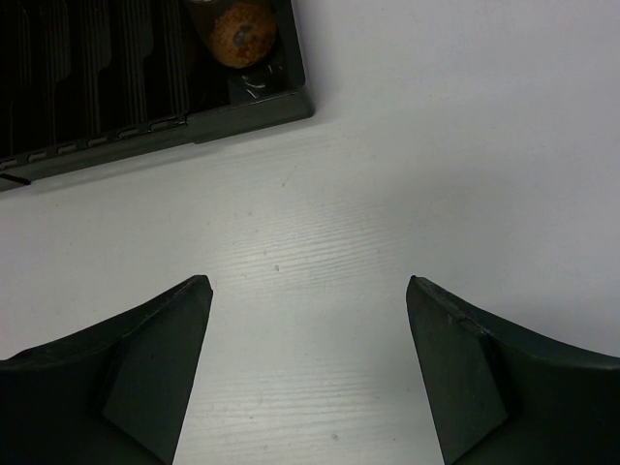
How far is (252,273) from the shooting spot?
306 mm

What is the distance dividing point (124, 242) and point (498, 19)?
359 mm

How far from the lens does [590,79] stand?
0.921 ft

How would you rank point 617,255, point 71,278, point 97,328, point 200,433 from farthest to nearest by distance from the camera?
point 71,278
point 200,433
point 617,255
point 97,328

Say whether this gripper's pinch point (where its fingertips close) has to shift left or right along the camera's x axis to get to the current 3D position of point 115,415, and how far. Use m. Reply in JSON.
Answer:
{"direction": "left", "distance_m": 0.040}

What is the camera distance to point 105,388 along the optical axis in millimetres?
76

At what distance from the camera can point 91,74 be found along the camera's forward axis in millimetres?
352

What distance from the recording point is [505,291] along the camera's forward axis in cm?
27.0

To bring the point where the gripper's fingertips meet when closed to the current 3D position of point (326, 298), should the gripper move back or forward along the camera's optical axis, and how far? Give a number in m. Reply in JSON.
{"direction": "forward", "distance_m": 0.144}

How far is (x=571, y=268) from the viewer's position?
0.265 meters

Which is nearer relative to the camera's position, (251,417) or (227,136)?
(251,417)

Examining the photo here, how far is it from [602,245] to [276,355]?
9.70 inches

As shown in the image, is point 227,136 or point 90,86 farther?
point 90,86

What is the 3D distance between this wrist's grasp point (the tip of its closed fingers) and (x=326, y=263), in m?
0.148

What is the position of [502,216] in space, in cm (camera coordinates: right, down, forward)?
(14.3, -1.1, 27.8)

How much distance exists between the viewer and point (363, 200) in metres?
0.299

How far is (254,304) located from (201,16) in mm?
242

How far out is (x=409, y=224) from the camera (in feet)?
0.950

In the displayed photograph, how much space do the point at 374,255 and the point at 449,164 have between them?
9.0 centimetres

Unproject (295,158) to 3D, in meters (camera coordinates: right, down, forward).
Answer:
(-0.009, -0.059, 0.314)

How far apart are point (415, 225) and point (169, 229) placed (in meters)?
0.202

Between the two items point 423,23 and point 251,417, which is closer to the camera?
point 251,417

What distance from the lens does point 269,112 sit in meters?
0.294

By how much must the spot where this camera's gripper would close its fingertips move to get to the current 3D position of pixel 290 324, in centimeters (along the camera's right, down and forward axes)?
(-1.3, 5.1, 14.6)

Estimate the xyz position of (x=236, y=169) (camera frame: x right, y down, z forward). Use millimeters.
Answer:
(-59, -52, 322)

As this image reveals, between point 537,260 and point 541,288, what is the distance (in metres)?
0.020

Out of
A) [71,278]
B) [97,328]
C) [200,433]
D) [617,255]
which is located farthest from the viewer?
[71,278]
